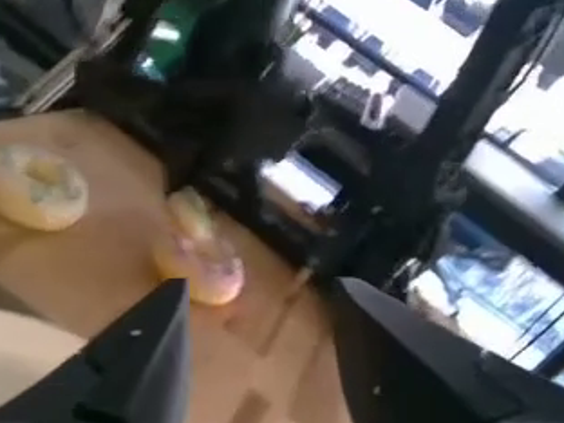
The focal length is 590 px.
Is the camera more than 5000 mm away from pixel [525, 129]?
No.

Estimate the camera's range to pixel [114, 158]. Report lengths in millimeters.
588 mm.

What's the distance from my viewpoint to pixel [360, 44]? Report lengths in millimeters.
3311 mm.

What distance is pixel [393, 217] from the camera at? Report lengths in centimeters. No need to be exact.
60 cm.

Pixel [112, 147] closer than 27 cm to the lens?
No.

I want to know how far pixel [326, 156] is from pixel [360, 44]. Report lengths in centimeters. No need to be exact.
255 cm.

